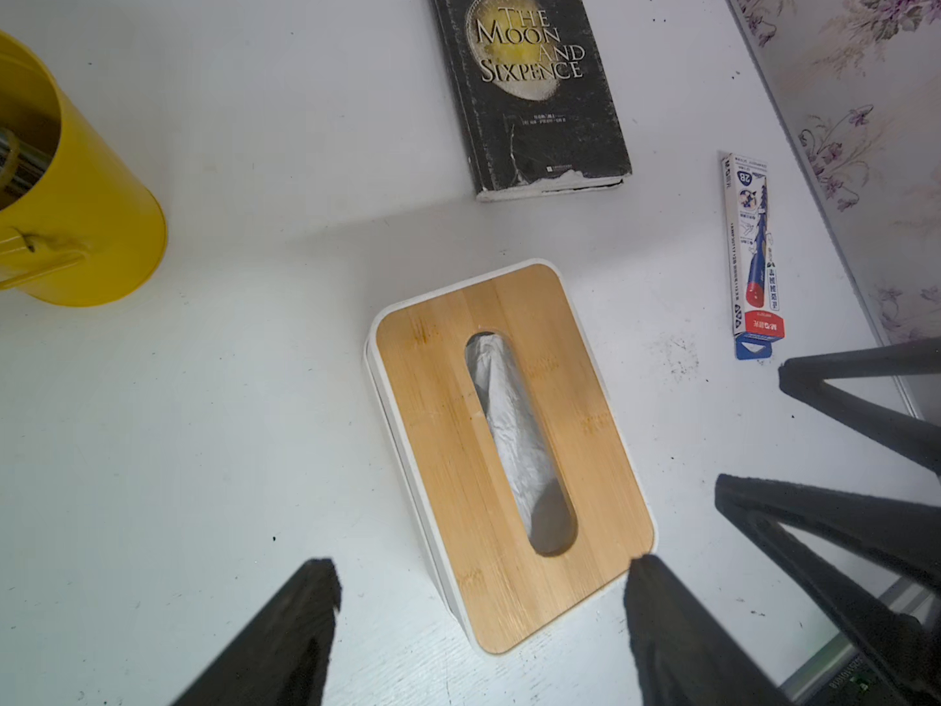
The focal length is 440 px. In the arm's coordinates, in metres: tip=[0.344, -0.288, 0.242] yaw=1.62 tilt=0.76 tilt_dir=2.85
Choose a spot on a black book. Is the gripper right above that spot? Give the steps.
Black book: at (529, 73)
Going straight down, the gripper lands at: (386, 485)
Error right in the image ≈ 0.109 m
Error up in the image ≈ 0.331 m
Image right, in the arm's axes = (cos(yaw), sin(yaw)) = (cos(1.62), sin(1.62)) = (-0.049, 0.999)
Image up, in the arm's axes = (-sin(yaw), cos(yaw)) = (-0.999, -0.049)
Move = error right × image right + error up × image up = 0.109 × (-0.049, 0.999) + 0.331 × (-0.999, -0.049) = (-0.336, 0.093) m
Target = tip + move = (0.344, -0.288) + (-0.336, 0.093) = (0.008, -0.195) m
Distance to move = √((-0.336)² + 0.093²) = 0.349 m
Lined up (within 0.02 m)? 0.349 ≥ 0.02, so no
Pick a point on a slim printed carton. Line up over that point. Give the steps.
Slim printed carton: at (753, 257)
Going straight down, the gripper lands at: (386, 485)
Error right in the image ≈ 0.348 m
Error up in the image ≈ 0.193 m
Image right, in the arm's axes = (cos(yaw), sin(yaw)) = (cos(1.62), sin(1.62)) = (-0.049, 0.999)
Image up, in the arm's axes = (-sin(yaw), cos(yaw)) = (-0.999, -0.049)
Move = error right × image right + error up × image up = 0.348 × (-0.049, 0.999) + 0.193 × (-0.999, -0.049) = (-0.210, 0.338) m
Target = tip + move = (0.344, -0.288) + (-0.210, 0.338) = (0.134, 0.050) m
Distance to move = √((-0.210)² + 0.338²) = 0.398 m
Lined up before the move (within 0.02 m)? 0.398 ≥ 0.02, so no
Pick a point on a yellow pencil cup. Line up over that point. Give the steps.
Yellow pencil cup: at (17, 168)
Going straight down, the gripper lands at: (386, 485)
Error right in the image ≈ -0.192 m
Error up in the image ≈ 0.151 m
Image right, in the arm's axes = (cos(yaw), sin(yaw)) = (cos(1.62), sin(1.62)) = (-0.049, 0.999)
Image up, in the arm's axes = (-sin(yaw), cos(yaw)) = (-0.999, -0.049)
Move = error right × image right + error up × image up = -0.192 × (-0.049, 0.999) + 0.151 × (-0.999, -0.049) = (-0.141, -0.199) m
Target = tip + move = (0.344, -0.288) + (-0.141, -0.199) = (0.203, -0.487) m
Distance to move = √((-0.141)² + (-0.199)²) = 0.244 m
Lined up before the move (within 0.02 m)? 0.244 ≥ 0.02, so no
